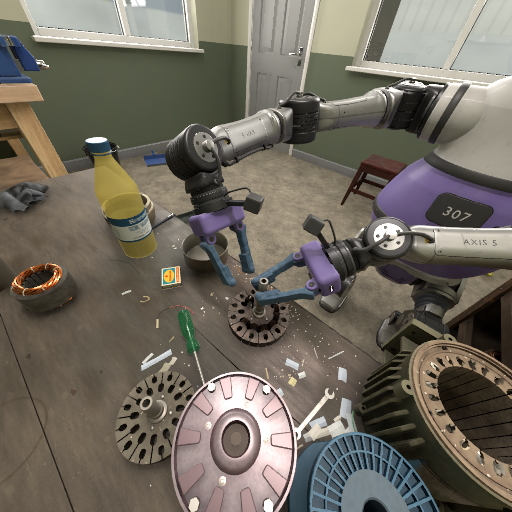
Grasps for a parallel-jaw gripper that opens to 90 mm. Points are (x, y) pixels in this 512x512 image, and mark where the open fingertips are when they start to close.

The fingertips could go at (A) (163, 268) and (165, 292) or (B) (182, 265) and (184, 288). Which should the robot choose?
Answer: A

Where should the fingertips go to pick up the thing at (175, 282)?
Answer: [[173, 294], [174, 264]]

